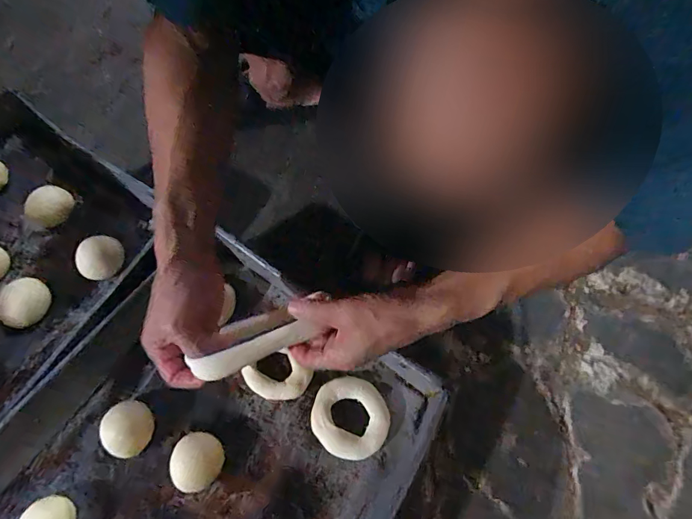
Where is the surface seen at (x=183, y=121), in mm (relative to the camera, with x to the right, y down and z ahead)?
(-147, -124, 390)

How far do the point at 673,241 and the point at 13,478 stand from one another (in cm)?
94.1

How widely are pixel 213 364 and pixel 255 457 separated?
0.595ft

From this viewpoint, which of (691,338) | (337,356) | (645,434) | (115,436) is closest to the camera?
(337,356)

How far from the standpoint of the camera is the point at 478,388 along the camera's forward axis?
21.07 inches

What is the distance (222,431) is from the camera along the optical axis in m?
0.499

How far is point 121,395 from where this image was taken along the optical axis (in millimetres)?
526

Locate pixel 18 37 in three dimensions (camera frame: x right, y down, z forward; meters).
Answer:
(-0.557, -0.377, 0.732)

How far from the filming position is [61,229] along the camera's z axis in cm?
59.9

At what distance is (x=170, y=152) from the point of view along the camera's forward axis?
38.8 centimetres

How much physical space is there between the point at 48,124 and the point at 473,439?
2.371 ft

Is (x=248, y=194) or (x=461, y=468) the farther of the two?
(x=248, y=194)

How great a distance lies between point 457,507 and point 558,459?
13.4 cm

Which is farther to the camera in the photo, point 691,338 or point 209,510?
point 691,338

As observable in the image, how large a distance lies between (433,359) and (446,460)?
11.7 cm

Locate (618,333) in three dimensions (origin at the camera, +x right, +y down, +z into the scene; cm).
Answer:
(36.3, 9.8, 57.4)

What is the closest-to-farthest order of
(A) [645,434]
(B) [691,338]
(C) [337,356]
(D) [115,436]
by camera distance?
(C) [337,356] < (D) [115,436] < (A) [645,434] < (B) [691,338]

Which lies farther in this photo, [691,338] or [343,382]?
[691,338]

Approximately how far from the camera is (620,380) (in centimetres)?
55.0

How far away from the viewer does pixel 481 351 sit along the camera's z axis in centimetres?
55.2

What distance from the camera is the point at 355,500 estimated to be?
473 mm

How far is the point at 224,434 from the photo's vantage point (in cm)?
49.9

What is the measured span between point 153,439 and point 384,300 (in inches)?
12.75
